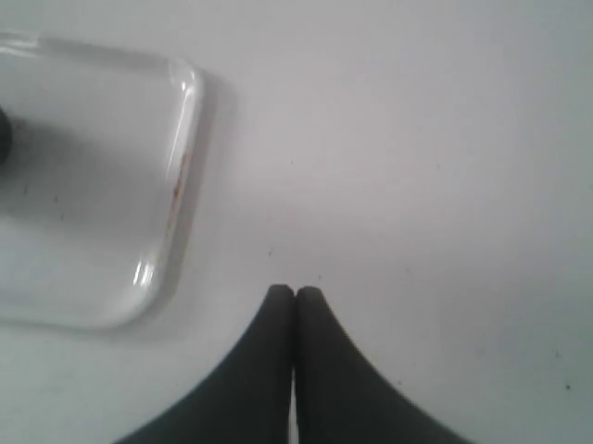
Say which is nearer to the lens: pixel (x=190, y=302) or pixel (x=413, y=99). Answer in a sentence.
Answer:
Comparing how far pixel (x=190, y=302) and pixel (x=413, y=99) are from the camera, the nearer is pixel (x=190, y=302).
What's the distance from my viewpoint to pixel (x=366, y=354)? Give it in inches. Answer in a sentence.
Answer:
Pixel (x=366, y=354) sits 10.6 inches from the camera.
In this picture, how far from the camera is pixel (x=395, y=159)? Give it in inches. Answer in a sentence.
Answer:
In this image, the depth of pixel (x=395, y=159) is roughly 12.7 inches.
